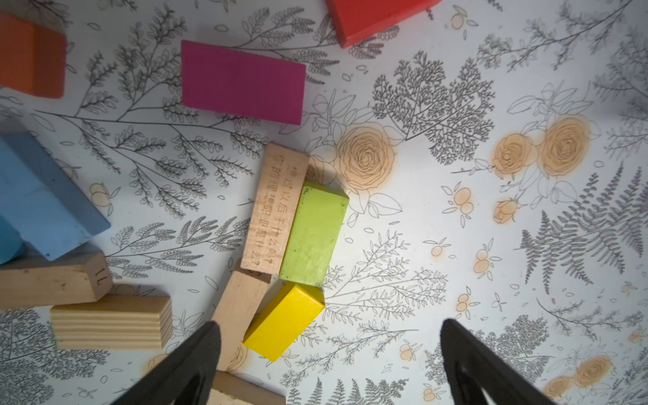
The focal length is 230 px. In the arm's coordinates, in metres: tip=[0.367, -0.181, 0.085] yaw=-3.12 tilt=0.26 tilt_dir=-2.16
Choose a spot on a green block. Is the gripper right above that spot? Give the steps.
Green block: at (314, 232)
Going straight down, the gripper lands at: (314, 262)
Gap right in the picture: about 0.000 m
Gap up in the picture: about 0.019 m
Picture right, in the arm's axes = (cos(yaw), sin(yaw)) = (cos(-3.12), sin(-3.12)) = (-1.000, -0.022)
Picture up, in the arm's axes = (-sin(yaw), cos(yaw)) = (0.022, -1.000)
Move = gap right * picture right + gap up * picture up = 0.000 * (-1.000, -0.022) + 0.019 * (0.022, -1.000) = (0.000, -0.019) m
Goal = tip + move = (0.367, -0.181) + (0.000, -0.019) = (0.367, -0.200) m
Distance to move = sqrt(0.000^2 + (-0.019)^2) = 0.019 m
Lined up (within 0.02 m)? 0.019 < 0.02, so yes
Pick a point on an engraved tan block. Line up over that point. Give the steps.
Engraved tan block: at (271, 210)
Going straight down, the gripper lands at: (314, 262)
Gap right in the picture: about -0.025 m
Gap up in the picture: about 0.034 m
Picture right, in the arm's axes = (cos(yaw), sin(yaw)) = (cos(-3.12), sin(-3.12)) = (-1.000, -0.022)
Picture up, in the arm's axes = (-sin(yaw), cos(yaw)) = (0.022, -1.000)
Move = gap right * picture right + gap up * picture up = -0.025 * (-1.000, -0.022) + 0.034 * (0.022, -1.000) = (0.026, -0.033) m
Goal = tip + move = (0.367, -0.181) + (0.026, -0.033) = (0.393, -0.214) m
Distance to move = sqrt(0.026^2 + (-0.033)^2) = 0.042 m
Lined up before the move (within 0.02 m)? 0.042 >= 0.02, so no
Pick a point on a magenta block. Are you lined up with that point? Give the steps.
Magenta block: at (242, 81)
Going straight down, the gripper lands at: (314, 262)
Gap right in the picture: about -0.035 m
Gap up in the picture: about 0.099 m
Picture right, in the arm's axes = (cos(yaw), sin(yaw)) = (cos(-3.12), sin(-3.12)) = (-1.000, -0.022)
Picture up, in the arm's axes = (-sin(yaw), cos(yaw)) = (0.022, -1.000)
Move = gap right * picture right + gap up * picture up = -0.035 * (-1.000, -0.022) + 0.099 * (0.022, -1.000) = (0.037, -0.098) m
Goal = tip + move = (0.367, -0.181) + (0.037, -0.098) = (0.404, -0.279) m
Distance to move = sqrt(0.037^2 + (-0.098)^2) = 0.105 m
Lined up (within 0.02 m)? 0.105 >= 0.02, so no
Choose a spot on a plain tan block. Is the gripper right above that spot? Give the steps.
Plain tan block: at (240, 308)
Going straight down, the gripper lands at: (314, 262)
Gap right in the picture: about -0.050 m
Gap up in the picture: about -0.030 m
Picture right, in the arm's axes = (cos(yaw), sin(yaw)) = (cos(-3.12), sin(-3.12)) = (-1.000, -0.022)
Picture up, in the arm's axes = (-sin(yaw), cos(yaw)) = (0.022, -1.000)
Move = gap right * picture right + gap up * picture up = -0.050 * (-1.000, -0.022) + (-0.030) * (0.022, -1.000) = (0.049, 0.031) m
Goal = tip + move = (0.367, -0.181) + (0.049, 0.031) = (0.416, -0.150) m
Distance to move = sqrt(0.049^2 + 0.031^2) = 0.058 m
Lined up (within 0.02 m)? 0.058 >= 0.02, so no
